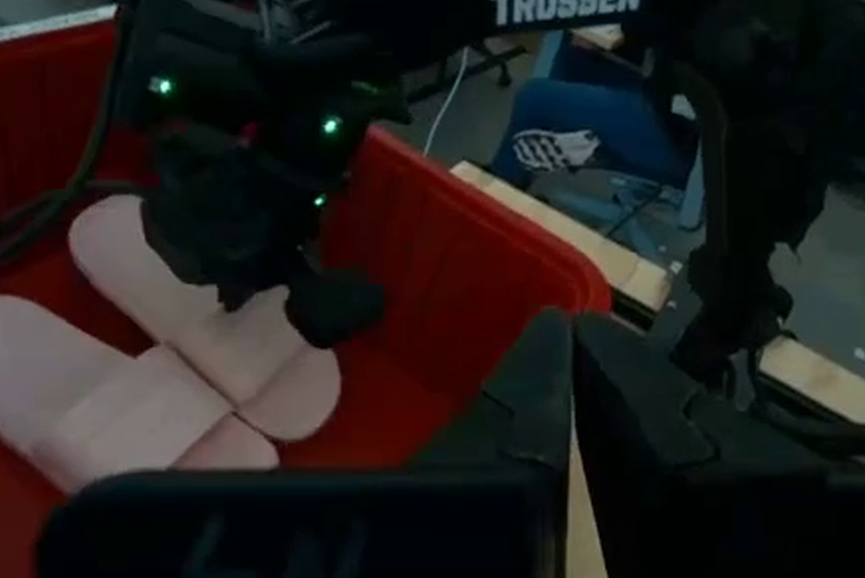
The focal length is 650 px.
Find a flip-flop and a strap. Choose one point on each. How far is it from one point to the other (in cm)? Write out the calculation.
Flip-flop: pixel (243, 346), depth ≈ 49.2 cm
Strap: pixel (127, 430), depth ≈ 41.5 cm
Offset in the image plane ≈ 6.0 cm
Depth offset = 49.2 - 41.5 = 7.7 cm
Distance = √(offset in the image plane² + depth offset²) = √(6.0² + 7.7²) = 9.8 cm
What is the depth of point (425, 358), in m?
0.556
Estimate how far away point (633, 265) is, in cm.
84.6
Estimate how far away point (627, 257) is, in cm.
86.3
